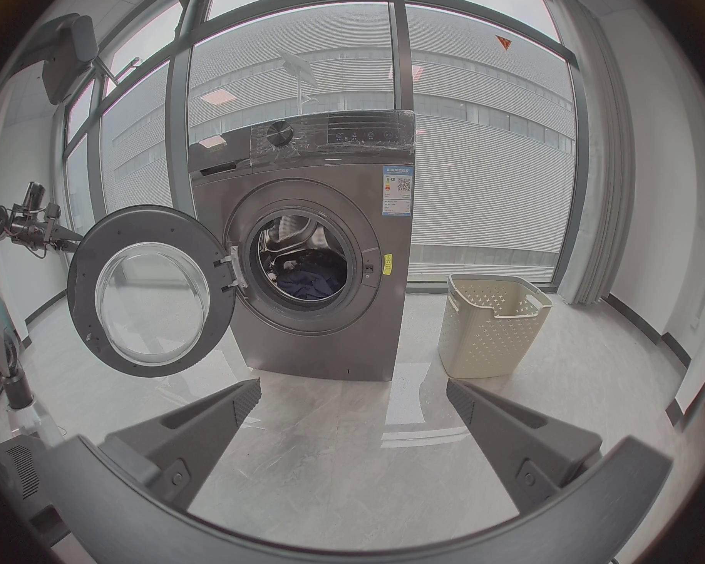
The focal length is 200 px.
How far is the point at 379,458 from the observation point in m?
0.46

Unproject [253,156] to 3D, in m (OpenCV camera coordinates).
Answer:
(-0.228, -0.292, 0.389)

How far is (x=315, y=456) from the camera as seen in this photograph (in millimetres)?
467

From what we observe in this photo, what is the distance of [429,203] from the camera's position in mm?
1097

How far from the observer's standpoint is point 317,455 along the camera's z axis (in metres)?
0.47

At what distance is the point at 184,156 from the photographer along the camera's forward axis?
98.4 cm

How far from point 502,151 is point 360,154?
1153 millimetres

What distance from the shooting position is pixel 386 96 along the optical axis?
2.859 ft

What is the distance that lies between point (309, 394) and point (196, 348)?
417mm

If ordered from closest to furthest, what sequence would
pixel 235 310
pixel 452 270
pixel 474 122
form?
pixel 235 310, pixel 474 122, pixel 452 270

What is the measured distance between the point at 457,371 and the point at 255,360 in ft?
2.60

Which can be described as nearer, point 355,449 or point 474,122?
point 355,449

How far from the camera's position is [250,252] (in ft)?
1.70

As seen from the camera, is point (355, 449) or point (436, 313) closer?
point (355, 449)

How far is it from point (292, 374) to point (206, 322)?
393mm

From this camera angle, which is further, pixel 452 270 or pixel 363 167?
pixel 452 270

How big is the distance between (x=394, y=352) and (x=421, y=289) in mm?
794

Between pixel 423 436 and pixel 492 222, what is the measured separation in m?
1.26

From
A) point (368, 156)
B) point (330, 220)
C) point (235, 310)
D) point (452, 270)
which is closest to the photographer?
point (368, 156)

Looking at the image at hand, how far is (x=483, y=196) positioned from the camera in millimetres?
1045

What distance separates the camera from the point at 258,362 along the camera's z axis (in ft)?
2.36

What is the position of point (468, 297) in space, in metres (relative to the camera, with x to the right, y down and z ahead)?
(0.500, 0.067, 0.791)

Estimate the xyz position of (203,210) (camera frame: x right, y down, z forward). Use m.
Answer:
(-0.419, -0.201, 0.464)
